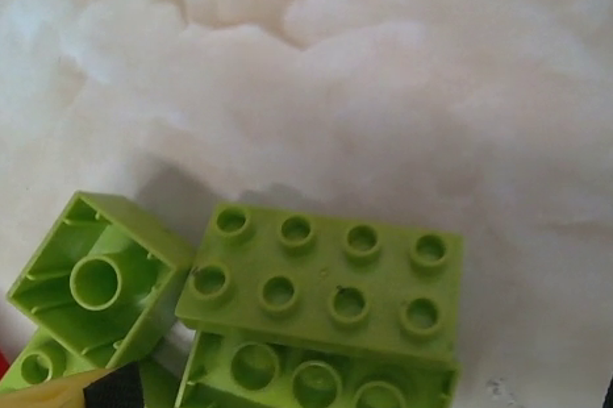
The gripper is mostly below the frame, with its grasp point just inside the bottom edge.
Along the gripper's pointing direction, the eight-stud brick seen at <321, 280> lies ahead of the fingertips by 32mm.
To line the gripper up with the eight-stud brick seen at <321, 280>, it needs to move 11mm left.
